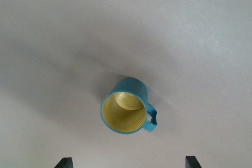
Query: Am I, at my fingertips, closer than 9.7 centimetres to the small handle located at <152, 117>? Reply YES or NO.
Result: NO
